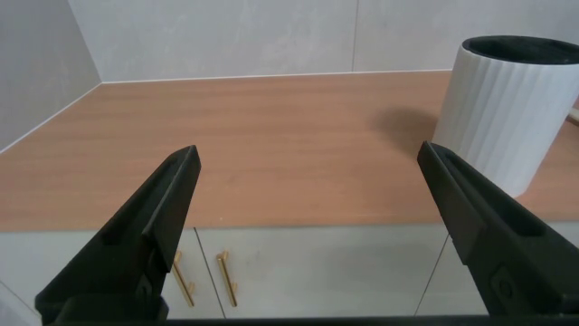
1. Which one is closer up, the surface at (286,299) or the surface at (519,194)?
The surface at (519,194).
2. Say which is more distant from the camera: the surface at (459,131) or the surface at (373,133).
The surface at (373,133).
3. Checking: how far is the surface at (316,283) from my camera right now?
0.524 m.
